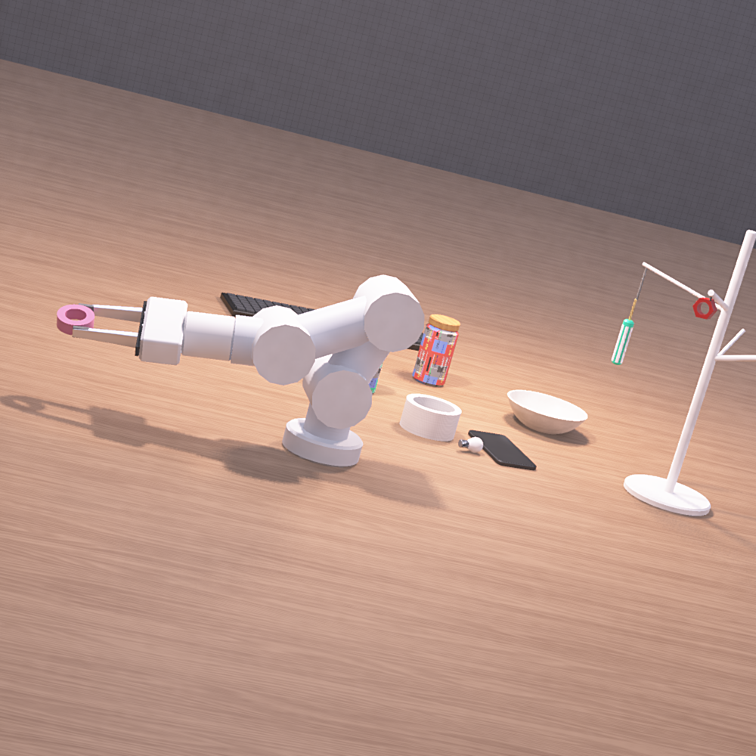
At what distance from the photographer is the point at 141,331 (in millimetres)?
2562

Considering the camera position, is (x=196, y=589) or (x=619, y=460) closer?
(x=196, y=589)

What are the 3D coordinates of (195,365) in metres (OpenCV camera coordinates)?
(-0.314, -0.021, 2.995)

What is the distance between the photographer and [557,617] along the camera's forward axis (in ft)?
7.547

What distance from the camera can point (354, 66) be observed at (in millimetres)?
6102

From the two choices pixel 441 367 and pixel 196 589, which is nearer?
pixel 196 589

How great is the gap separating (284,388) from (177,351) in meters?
0.486

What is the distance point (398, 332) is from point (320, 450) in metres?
0.216

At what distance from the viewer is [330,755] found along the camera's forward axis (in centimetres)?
176.4

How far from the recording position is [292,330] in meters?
2.547

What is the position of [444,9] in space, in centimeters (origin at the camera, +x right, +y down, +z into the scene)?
(23.1, -128.6, 607.2)

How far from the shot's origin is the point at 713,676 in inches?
88.26

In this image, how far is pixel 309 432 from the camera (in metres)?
2.674

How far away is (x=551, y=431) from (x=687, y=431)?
30.5 cm

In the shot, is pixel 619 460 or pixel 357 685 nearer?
pixel 357 685

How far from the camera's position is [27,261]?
3381 mm

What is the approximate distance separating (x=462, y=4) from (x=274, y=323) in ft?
12.301

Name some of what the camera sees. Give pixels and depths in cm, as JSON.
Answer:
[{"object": "nut", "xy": [698, 308], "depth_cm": 281.2}, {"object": "bulb", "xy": [472, 444], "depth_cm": 291.5}]
